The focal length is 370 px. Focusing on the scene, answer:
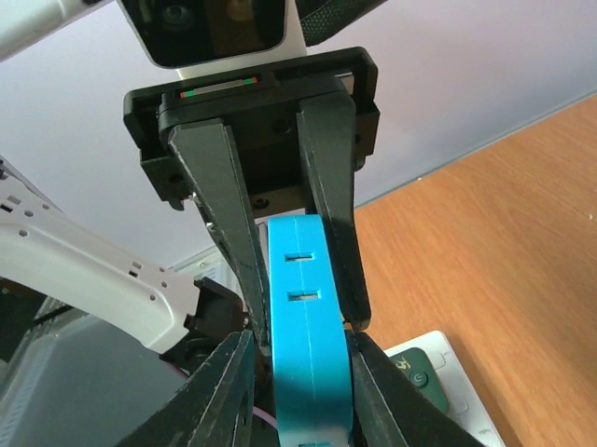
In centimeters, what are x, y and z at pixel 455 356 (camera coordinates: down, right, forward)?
(12.4, 14.7, 33.4)

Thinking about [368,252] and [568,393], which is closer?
[568,393]

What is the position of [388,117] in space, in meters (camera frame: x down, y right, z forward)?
(-0.169, 0.152, 0.599)

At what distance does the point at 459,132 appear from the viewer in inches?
24.85

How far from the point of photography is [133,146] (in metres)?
0.568

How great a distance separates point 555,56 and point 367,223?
402mm

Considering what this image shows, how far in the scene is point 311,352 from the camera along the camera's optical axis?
79mm

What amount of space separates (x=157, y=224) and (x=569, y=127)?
671 millimetres

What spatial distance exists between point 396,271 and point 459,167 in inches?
8.35

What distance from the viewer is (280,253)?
100 mm

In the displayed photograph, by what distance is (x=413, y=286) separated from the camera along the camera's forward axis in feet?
1.464

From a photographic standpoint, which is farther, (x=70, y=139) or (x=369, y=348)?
(x=70, y=139)

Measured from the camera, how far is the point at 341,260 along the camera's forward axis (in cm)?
11.5

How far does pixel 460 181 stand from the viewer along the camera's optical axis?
1.774 ft

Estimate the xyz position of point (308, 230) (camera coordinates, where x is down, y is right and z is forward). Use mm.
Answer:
(3, 4, 108)

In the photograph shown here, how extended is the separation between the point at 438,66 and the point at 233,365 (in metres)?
0.603

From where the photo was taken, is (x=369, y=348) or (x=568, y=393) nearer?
(x=369, y=348)

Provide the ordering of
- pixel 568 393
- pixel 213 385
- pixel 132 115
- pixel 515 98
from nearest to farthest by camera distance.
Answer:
pixel 213 385, pixel 132 115, pixel 568 393, pixel 515 98

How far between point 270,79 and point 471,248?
1.285 ft

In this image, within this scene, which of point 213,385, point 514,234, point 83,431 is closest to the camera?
point 213,385

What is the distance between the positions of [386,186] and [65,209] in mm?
559

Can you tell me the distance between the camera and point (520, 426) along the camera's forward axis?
0.299 m

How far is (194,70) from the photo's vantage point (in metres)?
0.138
